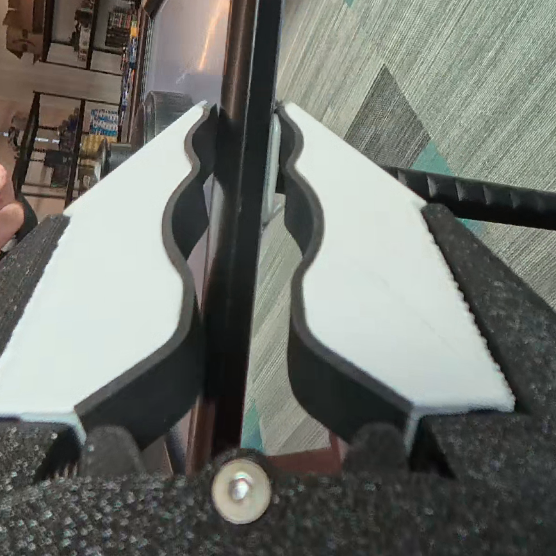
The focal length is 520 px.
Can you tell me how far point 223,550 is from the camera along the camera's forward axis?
0.055 metres

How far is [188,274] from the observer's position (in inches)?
3.26

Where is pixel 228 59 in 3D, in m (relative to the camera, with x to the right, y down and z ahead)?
(-0.013, -0.056, 0.122)

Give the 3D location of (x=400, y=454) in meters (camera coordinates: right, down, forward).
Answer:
(0.013, 0.018, 0.065)

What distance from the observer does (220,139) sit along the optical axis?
0.419 ft

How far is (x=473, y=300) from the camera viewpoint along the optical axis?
83 millimetres

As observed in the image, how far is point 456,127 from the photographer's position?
1.524m

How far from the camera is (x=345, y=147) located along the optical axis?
0.111 metres

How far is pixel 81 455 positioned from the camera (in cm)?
6.7

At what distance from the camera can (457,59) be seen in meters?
1.506

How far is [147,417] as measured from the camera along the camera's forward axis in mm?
74
